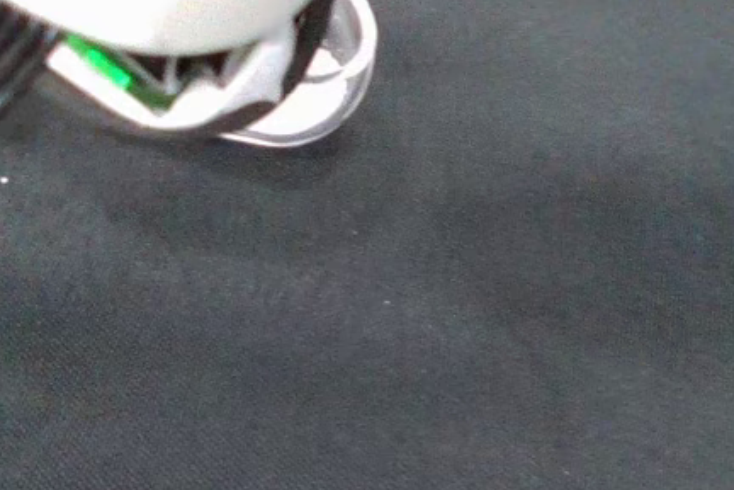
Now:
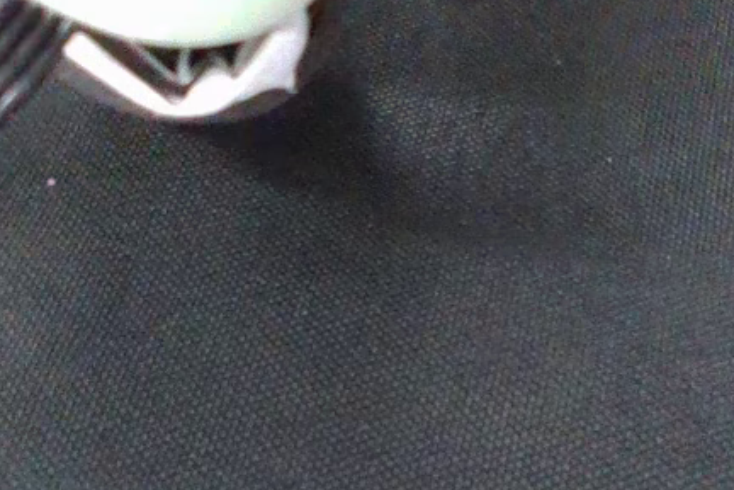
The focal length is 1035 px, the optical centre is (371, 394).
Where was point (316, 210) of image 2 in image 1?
[182, 347]
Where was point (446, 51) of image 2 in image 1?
[276, 228]
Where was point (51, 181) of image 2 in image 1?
out of view
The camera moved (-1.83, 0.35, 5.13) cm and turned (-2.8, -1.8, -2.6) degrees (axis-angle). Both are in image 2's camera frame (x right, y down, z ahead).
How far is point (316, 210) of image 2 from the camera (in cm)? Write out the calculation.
In image 1: (182, 347)
Lens distortion: small
With the camera's turn undone = (182, 347) rotated by (2.8, 1.8, 2.6) degrees = (218, 289)
Parallax in x = 218 − 316 = -98 px
Pixels from centre = 218 − 371 = -153 px
Depth = (focal length × move right − pixels from centre × move ahead) / parallax = (1035 × (-1.83) − (-153) × 5.13) / (-98) = (-1894.05 − (-784.89)) / (-98) = -1109.16 / (-98) = 11.3 cm
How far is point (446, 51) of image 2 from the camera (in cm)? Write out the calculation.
In image 1: (276, 228)
Lens distortion: small
With the camera's turn undone = (276, 228) rotated by (2.8, 1.8, 2.6) degrees = (317, 173)
Parallax in x = 317 − 446 = -129 px
Pixels from centre = 317 − 371 = -54 px
Depth = (focal length × move right − pixels from centre × move ahead) / parallax = (1035 × (-1.83) − (-54) × 5.13) / (-129) = (-1894.05 − (-277.02)) / (-129) = -1617.03 / (-129) = 12.5 cm
